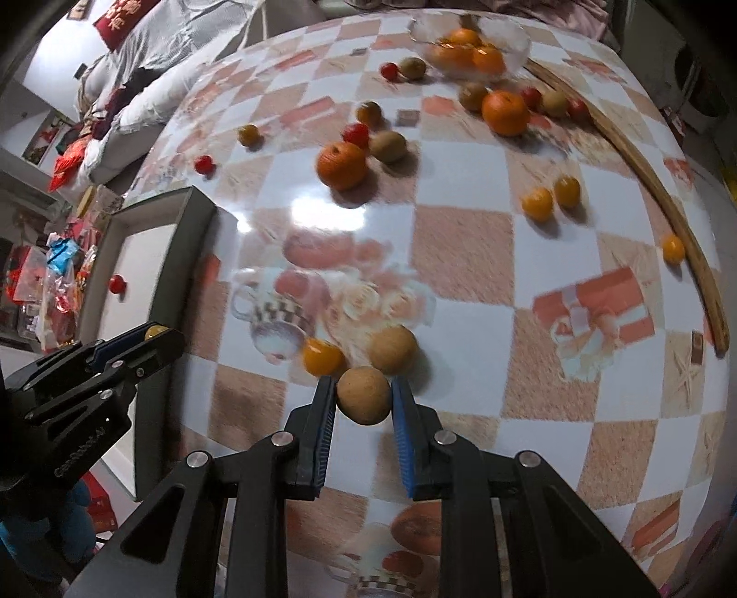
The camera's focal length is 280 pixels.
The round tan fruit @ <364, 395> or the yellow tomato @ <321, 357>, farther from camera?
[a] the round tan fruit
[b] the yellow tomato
b
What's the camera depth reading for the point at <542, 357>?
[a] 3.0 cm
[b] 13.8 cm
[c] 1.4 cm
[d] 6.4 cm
b
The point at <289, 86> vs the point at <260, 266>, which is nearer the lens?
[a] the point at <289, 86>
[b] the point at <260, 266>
b
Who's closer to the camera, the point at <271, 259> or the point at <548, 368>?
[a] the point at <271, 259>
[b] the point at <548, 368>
b
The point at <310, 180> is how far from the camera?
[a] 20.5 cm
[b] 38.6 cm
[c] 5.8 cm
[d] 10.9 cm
a
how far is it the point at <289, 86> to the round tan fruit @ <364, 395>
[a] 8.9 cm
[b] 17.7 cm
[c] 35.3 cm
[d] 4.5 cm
c
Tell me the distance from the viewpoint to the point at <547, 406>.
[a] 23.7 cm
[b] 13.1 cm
b
